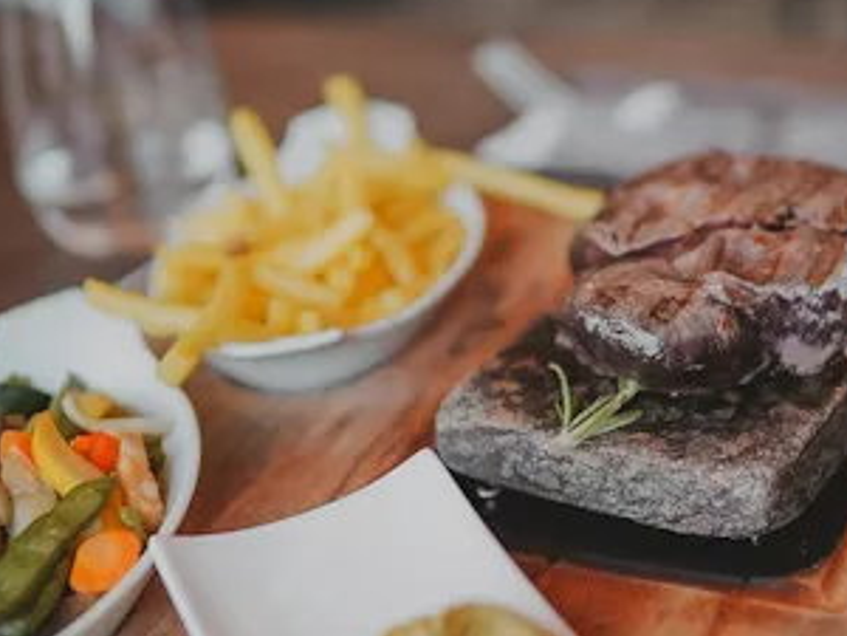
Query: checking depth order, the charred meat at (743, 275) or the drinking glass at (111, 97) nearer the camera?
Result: charred meat
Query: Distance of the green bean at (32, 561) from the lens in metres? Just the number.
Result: 0.738
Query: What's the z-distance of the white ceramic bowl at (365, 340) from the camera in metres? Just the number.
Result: 0.848
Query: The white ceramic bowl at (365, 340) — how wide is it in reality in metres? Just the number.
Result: 0.101
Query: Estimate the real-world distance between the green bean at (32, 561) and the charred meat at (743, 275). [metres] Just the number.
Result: 0.238
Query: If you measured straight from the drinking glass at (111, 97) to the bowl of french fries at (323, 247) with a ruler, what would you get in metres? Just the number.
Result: 0.188
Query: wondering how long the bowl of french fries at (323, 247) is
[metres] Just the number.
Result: 0.156
